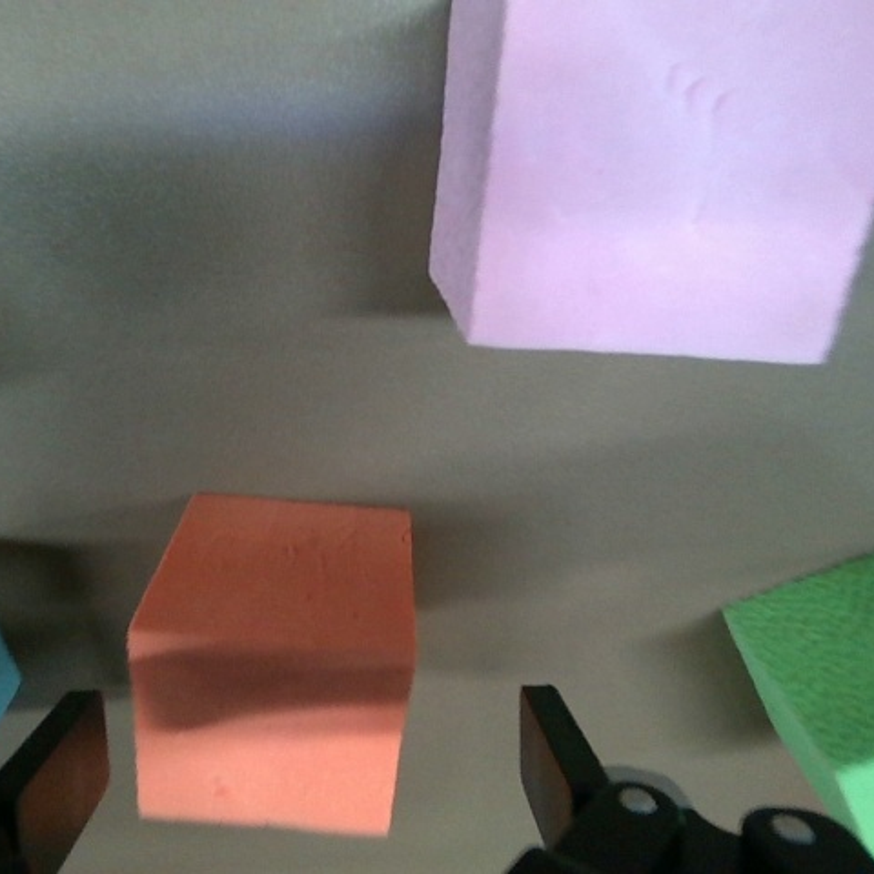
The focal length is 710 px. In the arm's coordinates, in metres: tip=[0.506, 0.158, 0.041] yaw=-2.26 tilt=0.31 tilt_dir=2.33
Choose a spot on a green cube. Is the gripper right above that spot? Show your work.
Green cube: at (849, 712)
Spot straight below the gripper: (314, 696)
Offset right in the picture ~ 0.131 m
Offset up in the picture ~ -0.011 m
Picture right, in the arm's axes = (cos(yaw), sin(yaw)) = (cos(-2.26), sin(-2.26)) = (-0.636, -0.772)
Picture up, in the arm's axes = (-sin(yaw), cos(yaw)) = (0.772, -0.636)
Move = offset right * picture right + offset up * picture up = 0.131 * (-0.636, -0.772) + (-0.011) * (0.772, -0.636) = (-0.092, -0.094) m
New position = tip + move = (0.506, 0.158) + (-0.092, -0.094) = (0.414, 0.064) m
Length of the move = sqrt((-0.092)**2 + (-0.094)**2) = 0.132 m
Lined up (within 0.02 m)? 0.132 >= 0.02, so no
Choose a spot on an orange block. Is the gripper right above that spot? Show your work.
Orange block: at (275, 658)
Spot straight below the gripper: (314, 696)
Offset right in the picture ~ -0.007 m
Offset up in the picture ~ 0.021 m
Picture right, in the arm's axes = (cos(yaw), sin(yaw)) = (cos(-2.26), sin(-2.26)) = (-0.636, -0.772)
Picture up, in the arm's axes = (-sin(yaw), cos(yaw)) = (0.772, -0.636)
Move = offset right * picture right + offset up * picture up = -0.007 * (-0.636, -0.772) + 0.021 * (0.772, -0.636) = (0.021, -0.008) m
New position = tip + move = (0.506, 0.158) + (0.021, -0.008) = (0.527, 0.150) m
Length of the move = sqrt(0.021**2 + (-0.008)**2) = 0.022 m
Lined up (within 0.02 m)? 0.022 >= 0.02, so no
